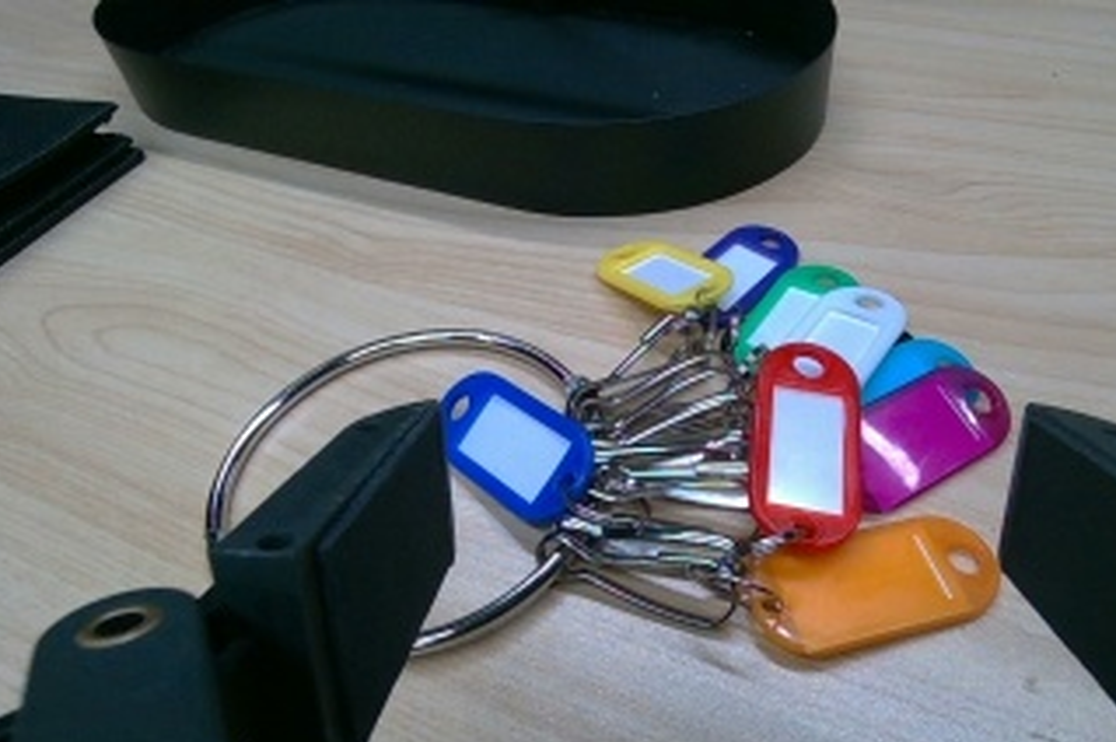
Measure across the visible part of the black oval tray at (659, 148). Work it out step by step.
True size: about 24.6 cm
Edges: (141, 108), (823, 108)
Size in the image = 823 - 141 = 682 px
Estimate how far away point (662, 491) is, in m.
0.149
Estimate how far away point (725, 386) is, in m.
0.166
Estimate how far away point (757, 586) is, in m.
0.135
